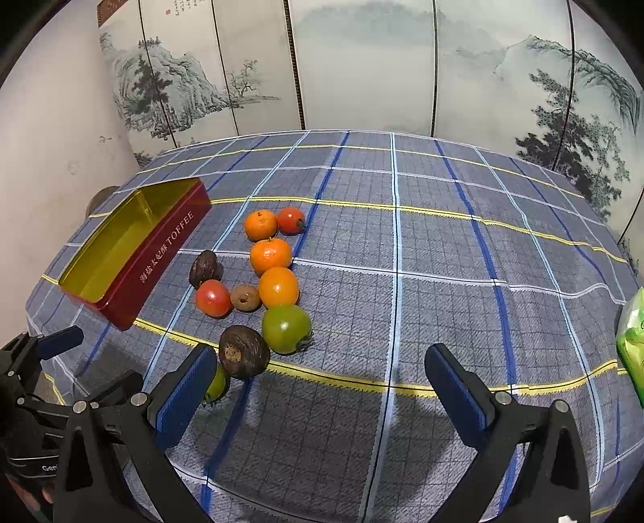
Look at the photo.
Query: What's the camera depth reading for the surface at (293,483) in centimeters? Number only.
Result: 11.9
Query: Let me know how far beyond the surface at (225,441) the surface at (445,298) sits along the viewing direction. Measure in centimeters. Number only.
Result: 6.4
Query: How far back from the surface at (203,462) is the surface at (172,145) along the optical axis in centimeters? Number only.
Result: 111.8
